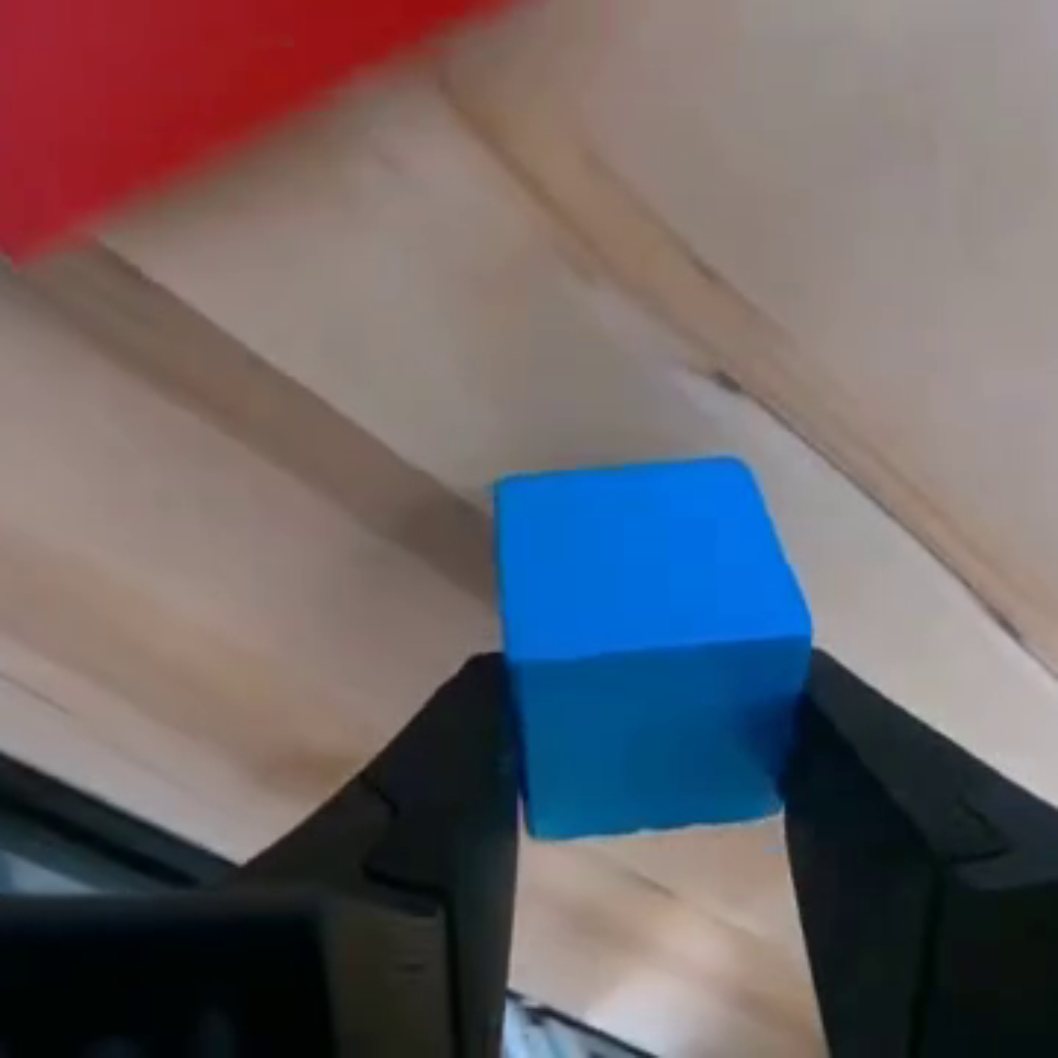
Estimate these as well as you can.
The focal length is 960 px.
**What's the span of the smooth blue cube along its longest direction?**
0.041 metres, roughly.

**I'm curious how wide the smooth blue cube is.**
0.028 metres wide.

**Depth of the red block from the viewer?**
0.084 metres or so.

